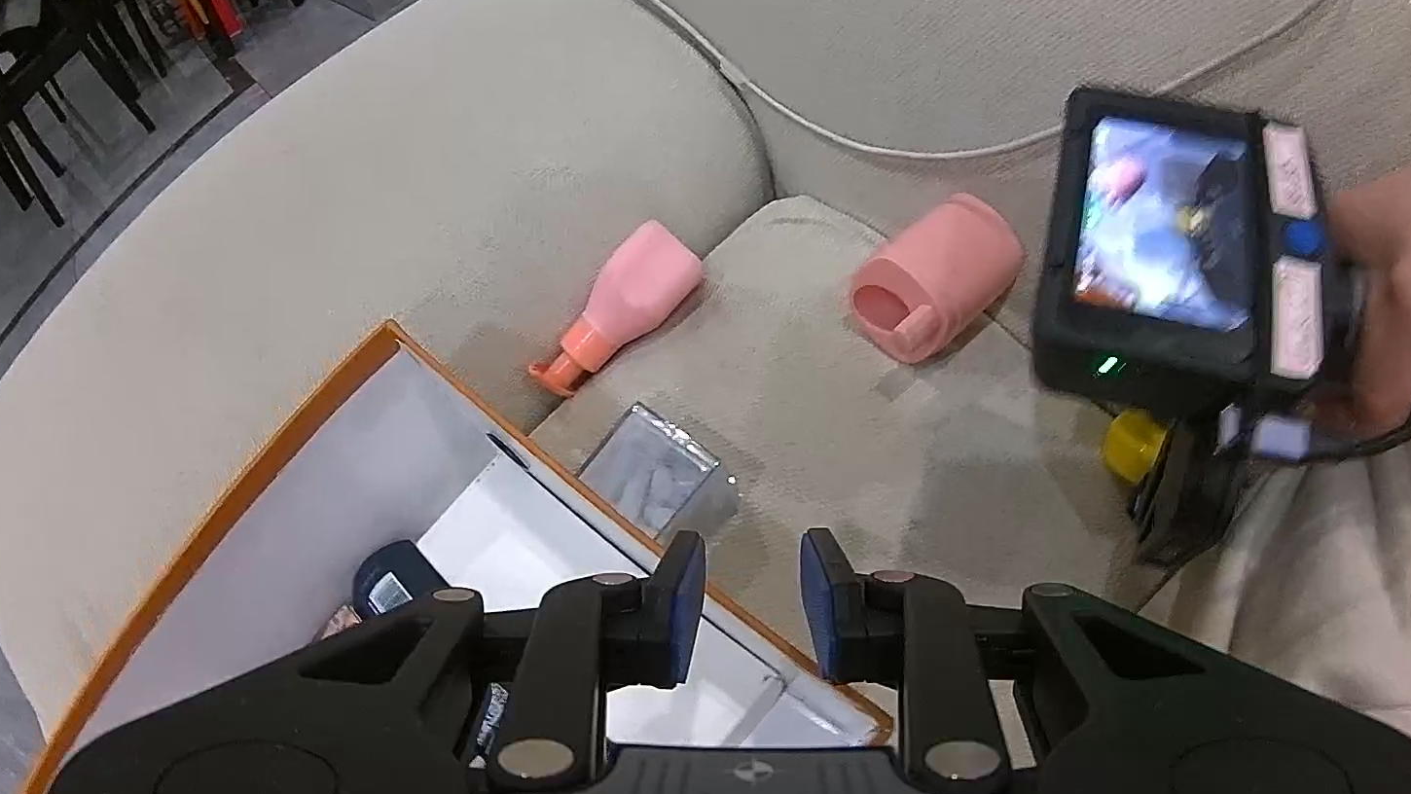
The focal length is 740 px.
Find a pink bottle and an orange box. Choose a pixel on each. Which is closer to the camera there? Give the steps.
Pink bottle: pixel (627, 307), depth ≈ 35.2 cm
Orange box: pixel (213, 532), depth ≈ 21.0 cm
Compare the depths: 21.0 < 35.2
Answer: orange box
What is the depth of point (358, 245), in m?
0.347
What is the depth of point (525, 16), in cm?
41.1
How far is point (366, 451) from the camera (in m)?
0.254
